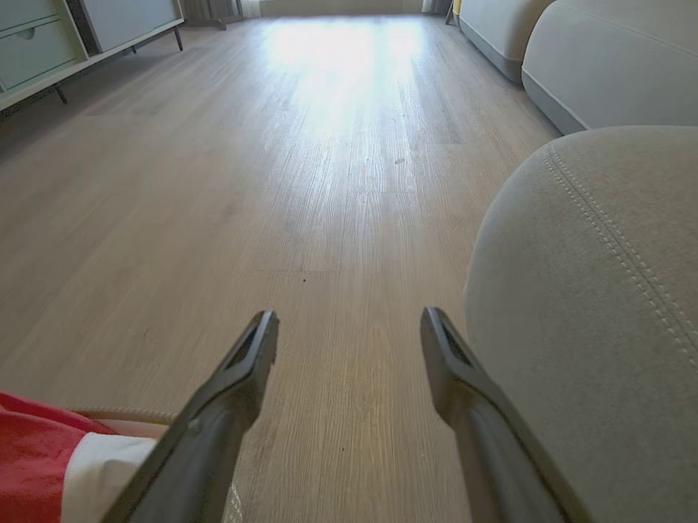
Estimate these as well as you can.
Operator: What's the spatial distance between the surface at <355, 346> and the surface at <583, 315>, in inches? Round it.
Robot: Best guess: 15in.
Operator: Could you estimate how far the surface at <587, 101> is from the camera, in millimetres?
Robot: Roughly 898mm.
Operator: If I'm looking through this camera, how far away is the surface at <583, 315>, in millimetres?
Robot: About 238mm.
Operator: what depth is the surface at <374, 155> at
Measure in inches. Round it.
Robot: It's 42in away.
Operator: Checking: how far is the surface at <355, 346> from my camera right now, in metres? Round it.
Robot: About 0.58m from the camera.
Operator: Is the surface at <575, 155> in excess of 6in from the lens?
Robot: yes
